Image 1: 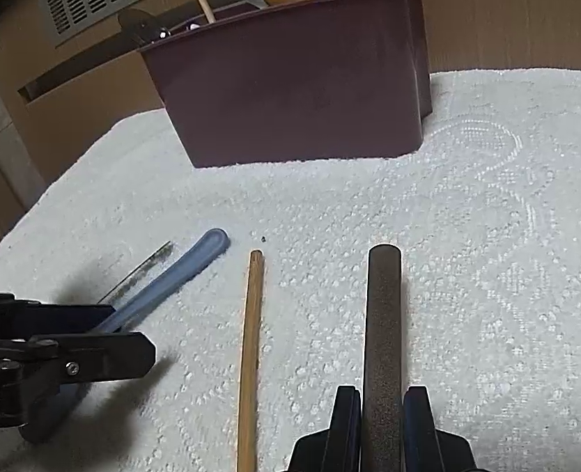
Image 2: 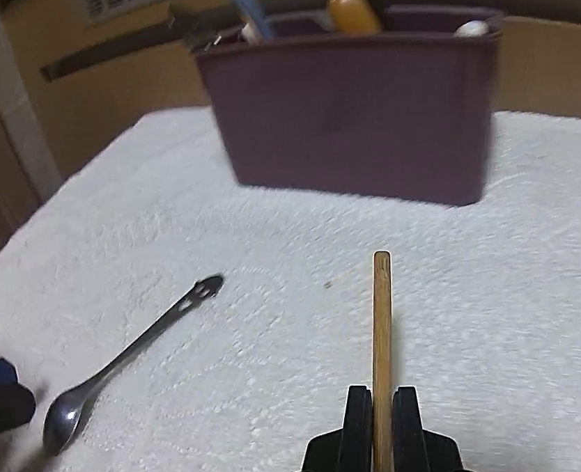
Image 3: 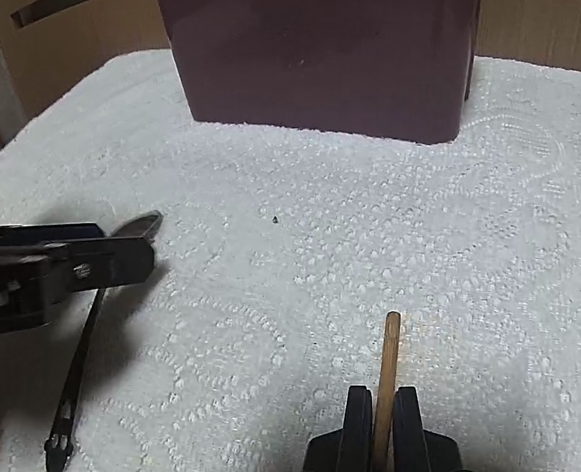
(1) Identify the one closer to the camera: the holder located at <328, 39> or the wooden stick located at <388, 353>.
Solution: The wooden stick.
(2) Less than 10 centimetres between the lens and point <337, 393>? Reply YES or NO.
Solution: NO.
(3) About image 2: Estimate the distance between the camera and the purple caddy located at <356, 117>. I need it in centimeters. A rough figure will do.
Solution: 24 centimetres.
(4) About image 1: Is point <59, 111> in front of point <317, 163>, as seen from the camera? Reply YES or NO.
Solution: NO.
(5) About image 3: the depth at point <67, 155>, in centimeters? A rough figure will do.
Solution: 30 centimetres.
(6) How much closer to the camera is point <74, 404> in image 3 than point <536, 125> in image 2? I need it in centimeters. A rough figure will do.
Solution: 16 centimetres.
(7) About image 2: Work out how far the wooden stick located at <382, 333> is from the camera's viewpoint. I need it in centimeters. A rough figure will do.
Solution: 13 centimetres.
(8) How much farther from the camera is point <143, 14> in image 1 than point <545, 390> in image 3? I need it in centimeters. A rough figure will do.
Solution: 17 centimetres.
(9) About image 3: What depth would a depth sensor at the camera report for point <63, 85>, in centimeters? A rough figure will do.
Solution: 54 centimetres.
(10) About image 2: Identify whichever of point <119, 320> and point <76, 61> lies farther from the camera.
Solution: Point <76, 61>.
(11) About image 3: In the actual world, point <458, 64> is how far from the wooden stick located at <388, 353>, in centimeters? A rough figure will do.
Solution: 15 centimetres.
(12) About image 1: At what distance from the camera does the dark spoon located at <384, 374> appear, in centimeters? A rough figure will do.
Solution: 12 centimetres.
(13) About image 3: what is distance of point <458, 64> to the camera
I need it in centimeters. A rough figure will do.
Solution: 19 centimetres.
